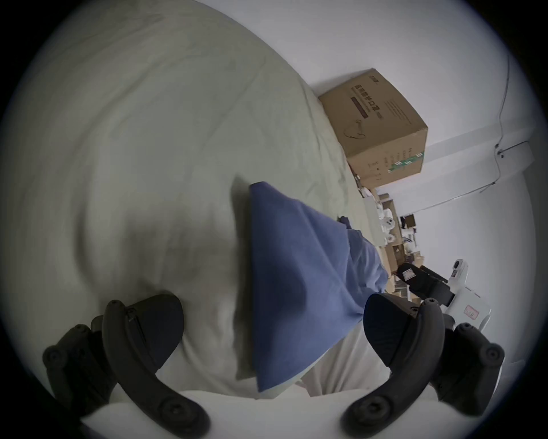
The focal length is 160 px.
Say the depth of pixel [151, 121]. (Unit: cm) Somewhere near 7.7 cm.
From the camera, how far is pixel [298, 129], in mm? It's about 288 mm away.
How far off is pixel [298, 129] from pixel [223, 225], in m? They're about 0.271 m apart.
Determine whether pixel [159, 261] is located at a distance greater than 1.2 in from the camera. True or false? True
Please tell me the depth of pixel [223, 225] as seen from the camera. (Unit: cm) It's about 10.6 cm away.
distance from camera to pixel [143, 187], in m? Close to 0.069 m.
